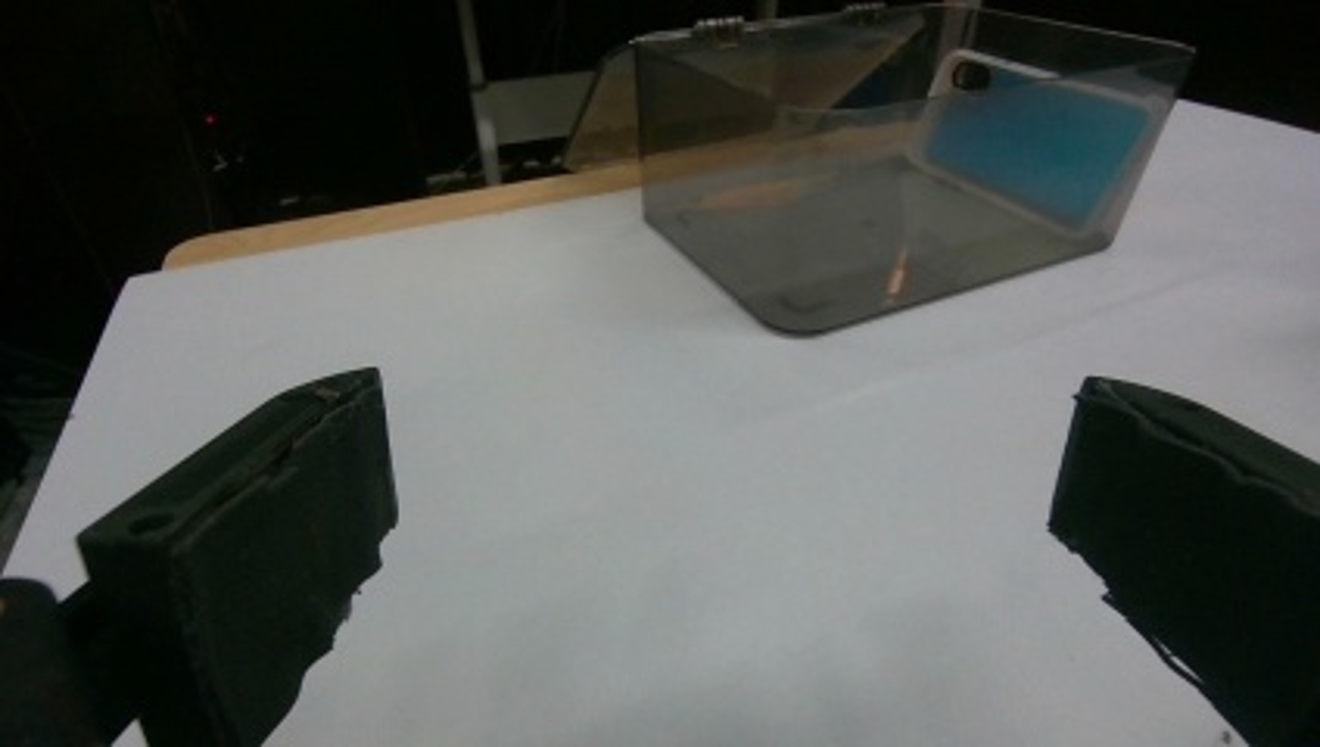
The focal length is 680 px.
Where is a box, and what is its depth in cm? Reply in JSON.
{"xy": [807, 234], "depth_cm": 27.3}
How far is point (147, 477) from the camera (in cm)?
23.9
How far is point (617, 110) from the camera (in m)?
0.412
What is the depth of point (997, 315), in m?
0.314
